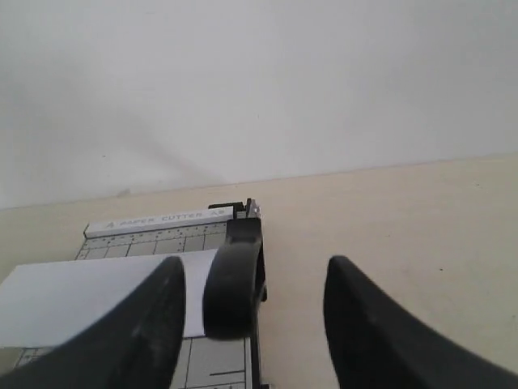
Check: the paper at pixel (53, 300) lies to the left of the end effector? True or false? -> true
fingertips to the paper at pixel (53, 300), forward component along the approach axis only? -> About 19.3 cm along the axis.
